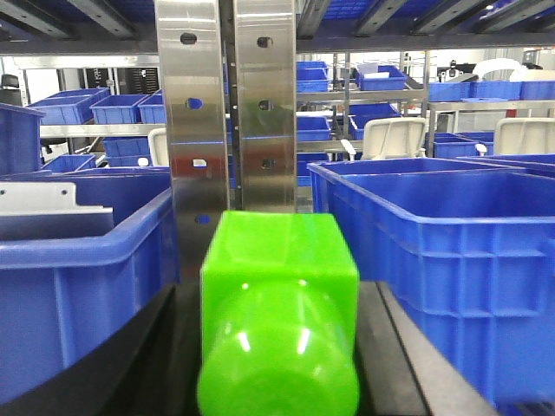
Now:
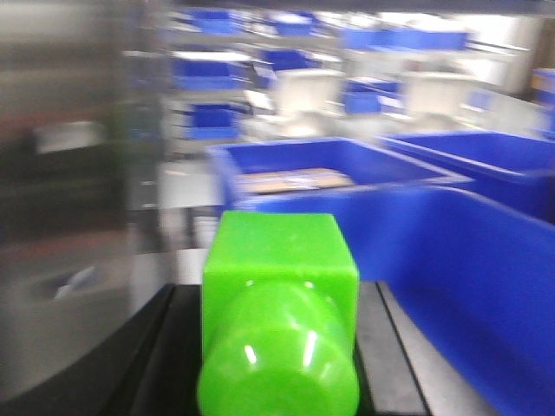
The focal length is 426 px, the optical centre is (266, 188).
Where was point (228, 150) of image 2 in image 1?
[325, 167]
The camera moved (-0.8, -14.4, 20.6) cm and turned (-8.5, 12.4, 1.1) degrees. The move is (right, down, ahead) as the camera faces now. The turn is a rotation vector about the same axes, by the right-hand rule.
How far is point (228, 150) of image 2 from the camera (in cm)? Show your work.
Match in image 1: (325, 167)
Lens distortion: small
Without the rotation = (325, 167) rotated by (8.5, -12.4, -1.1) degrees = (231, 103)
Shift in y = 103 - 150 = -47 px
Pixels from centre = 103 - 188 = -85 px
Depth = (focal length * move down - pixels from centre * move ahead) / shift = (426 * (-14.4) - (-85) * 20.6) / (-47) = (-6134.4 - (-1751)) / (-47) = -4383.4 / (-47) = 93.3 cm
